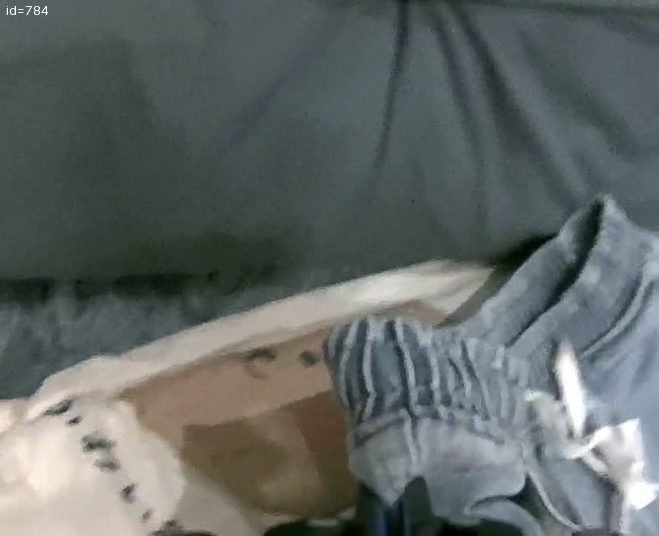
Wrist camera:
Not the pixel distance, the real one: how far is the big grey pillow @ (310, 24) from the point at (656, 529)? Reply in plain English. About 342 millimeters.
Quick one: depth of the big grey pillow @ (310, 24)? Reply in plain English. Somewhere near 241 millimeters.
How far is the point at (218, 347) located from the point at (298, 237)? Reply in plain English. They're about 75 millimeters apart.
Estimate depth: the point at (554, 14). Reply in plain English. Depth: 257 millimeters.
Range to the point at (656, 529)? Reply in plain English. Approximately 295 millimeters.
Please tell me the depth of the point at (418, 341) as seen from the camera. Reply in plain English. Maybe 169 millimeters.
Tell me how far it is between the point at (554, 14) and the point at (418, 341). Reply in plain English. They're about 193 millimeters apart.
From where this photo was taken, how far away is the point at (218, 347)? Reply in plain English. The depth is 322 millimeters.
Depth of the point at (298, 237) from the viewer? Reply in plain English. It's 315 millimeters away.
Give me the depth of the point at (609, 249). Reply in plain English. The camera is 362 millimeters from the point at (609, 249).
